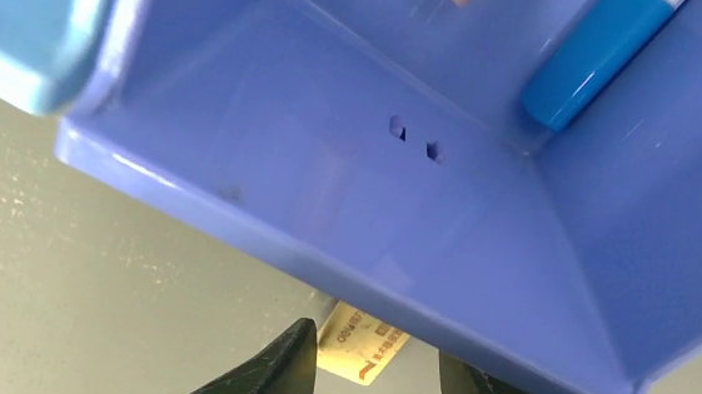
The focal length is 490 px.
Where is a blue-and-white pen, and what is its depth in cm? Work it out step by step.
Pixel: (602, 64)
Endpoints: (594, 6), (638, 48)
Size in the image = √((638 - 594)² + (48 - 6)²) = 61 px
Actual size ≈ 1.2 cm
Depth = focal length · actual size / size in the image = 490 · 1.2 / 61 = 9.6 cm
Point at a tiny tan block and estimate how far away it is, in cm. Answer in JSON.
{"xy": [361, 344], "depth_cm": 14.7}
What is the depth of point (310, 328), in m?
0.136
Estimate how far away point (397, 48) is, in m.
0.107
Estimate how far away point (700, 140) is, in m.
0.079
